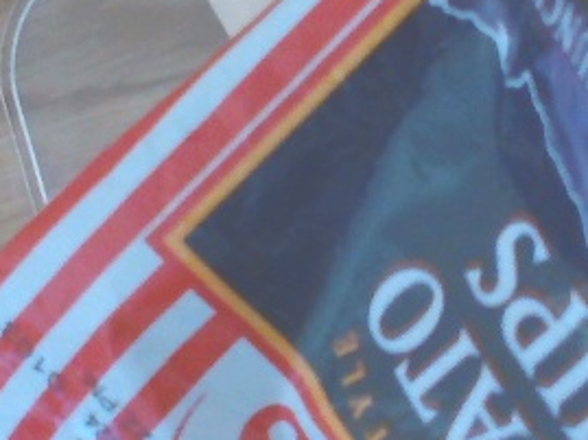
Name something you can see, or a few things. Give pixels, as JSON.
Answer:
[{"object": "chip bag", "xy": [409, 379]}]

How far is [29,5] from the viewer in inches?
9.36

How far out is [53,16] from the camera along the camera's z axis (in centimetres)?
23.6

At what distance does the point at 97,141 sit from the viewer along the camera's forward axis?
0.759ft

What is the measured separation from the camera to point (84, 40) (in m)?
0.234
